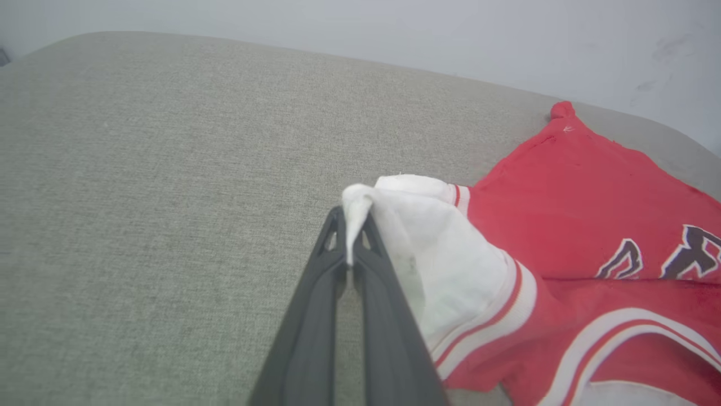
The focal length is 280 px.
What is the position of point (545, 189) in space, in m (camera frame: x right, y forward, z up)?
(0.165, 0.237, 0.003)

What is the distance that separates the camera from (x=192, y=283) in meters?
0.147

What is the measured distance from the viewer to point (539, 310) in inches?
4.79

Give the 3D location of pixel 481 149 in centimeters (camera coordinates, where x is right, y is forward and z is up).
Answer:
(12.3, 27.0, 4.3)

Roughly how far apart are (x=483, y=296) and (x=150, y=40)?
1.492ft

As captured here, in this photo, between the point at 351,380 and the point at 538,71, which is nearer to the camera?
the point at 351,380

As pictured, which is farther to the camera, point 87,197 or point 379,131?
point 379,131

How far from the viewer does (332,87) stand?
30.9cm

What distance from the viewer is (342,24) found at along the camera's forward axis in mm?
529

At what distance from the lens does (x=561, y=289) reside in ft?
0.582

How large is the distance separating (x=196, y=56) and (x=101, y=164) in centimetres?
19.5

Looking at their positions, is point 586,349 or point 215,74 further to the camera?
point 215,74

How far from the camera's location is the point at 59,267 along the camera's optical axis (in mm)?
140

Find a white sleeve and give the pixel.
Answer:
(428, 265)

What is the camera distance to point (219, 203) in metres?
0.179

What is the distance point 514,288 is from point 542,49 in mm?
657

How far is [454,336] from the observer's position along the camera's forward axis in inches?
4.89

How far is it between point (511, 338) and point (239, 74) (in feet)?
1.085
